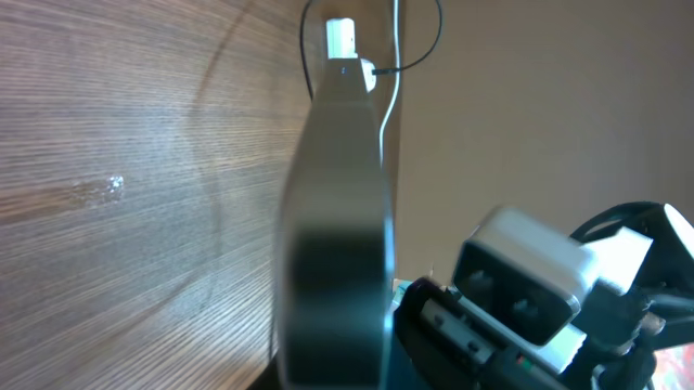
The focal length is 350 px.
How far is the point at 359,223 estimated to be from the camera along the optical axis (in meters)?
0.051

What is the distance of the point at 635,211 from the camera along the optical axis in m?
0.185

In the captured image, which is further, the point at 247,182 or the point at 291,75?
the point at 291,75

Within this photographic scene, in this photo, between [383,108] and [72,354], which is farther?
[383,108]

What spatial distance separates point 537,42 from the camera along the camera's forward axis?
0.728 m

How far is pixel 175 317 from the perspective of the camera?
0.975 ft

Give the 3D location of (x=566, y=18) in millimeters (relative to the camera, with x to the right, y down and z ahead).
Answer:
(440, -357, 700)

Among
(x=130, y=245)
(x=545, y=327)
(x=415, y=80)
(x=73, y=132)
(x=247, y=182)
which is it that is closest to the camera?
(x=545, y=327)

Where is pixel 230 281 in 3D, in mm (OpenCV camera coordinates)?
(-120, 87, 358)

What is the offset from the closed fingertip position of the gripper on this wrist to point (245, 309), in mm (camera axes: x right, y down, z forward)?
(-112, 91, 291)

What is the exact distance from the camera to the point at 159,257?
278mm

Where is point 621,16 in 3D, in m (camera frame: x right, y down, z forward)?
(0.525, -0.344, 0.667)

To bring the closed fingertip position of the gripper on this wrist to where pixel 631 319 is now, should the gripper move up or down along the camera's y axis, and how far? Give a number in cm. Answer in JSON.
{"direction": "down", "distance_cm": 2.6}

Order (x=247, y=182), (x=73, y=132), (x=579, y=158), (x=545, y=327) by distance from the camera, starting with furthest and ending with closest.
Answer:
(x=579, y=158) > (x=247, y=182) > (x=73, y=132) > (x=545, y=327)

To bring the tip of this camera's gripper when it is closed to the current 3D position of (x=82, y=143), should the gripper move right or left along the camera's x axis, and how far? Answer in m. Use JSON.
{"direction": "left", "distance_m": 0.164}

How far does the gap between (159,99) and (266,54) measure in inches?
5.75

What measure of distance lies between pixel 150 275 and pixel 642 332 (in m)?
0.324

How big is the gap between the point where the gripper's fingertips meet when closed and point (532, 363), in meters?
0.107

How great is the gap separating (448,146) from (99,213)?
75.3cm

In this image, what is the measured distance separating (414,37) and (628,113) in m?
0.471

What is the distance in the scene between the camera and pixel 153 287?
27.4 centimetres

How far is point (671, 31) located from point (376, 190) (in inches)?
35.16

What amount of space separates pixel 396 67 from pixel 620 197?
0.558 meters

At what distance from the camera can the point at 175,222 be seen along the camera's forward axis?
0.943ft

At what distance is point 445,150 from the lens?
855 millimetres

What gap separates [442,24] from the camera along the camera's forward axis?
79.1 centimetres

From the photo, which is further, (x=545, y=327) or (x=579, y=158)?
(x=579, y=158)
